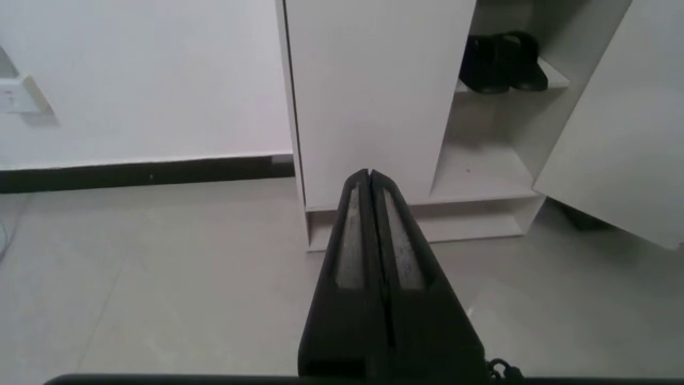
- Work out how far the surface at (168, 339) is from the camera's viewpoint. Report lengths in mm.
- 628 mm.
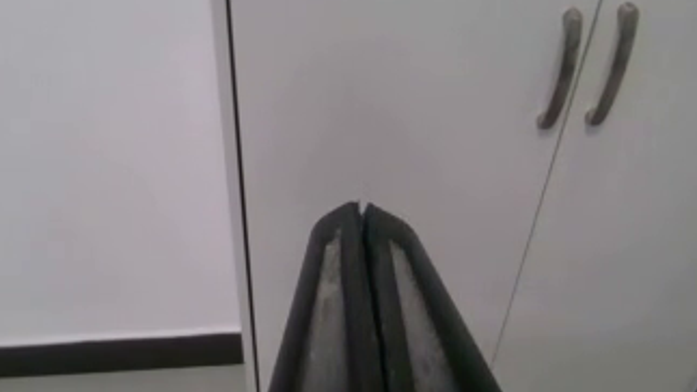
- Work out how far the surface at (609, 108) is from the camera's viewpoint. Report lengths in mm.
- 507 mm.
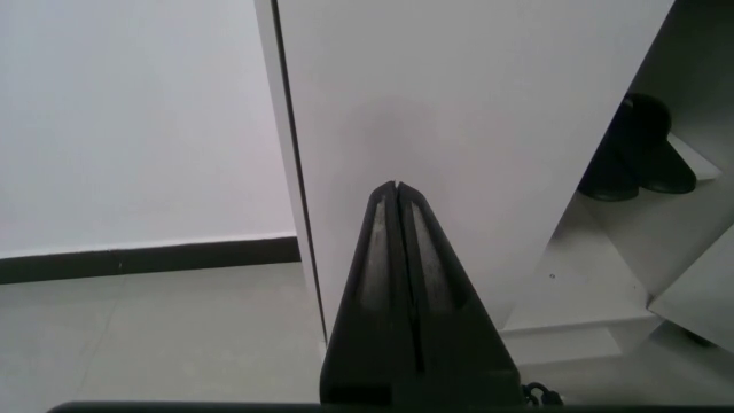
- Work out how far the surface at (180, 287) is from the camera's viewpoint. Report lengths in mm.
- 691 mm.
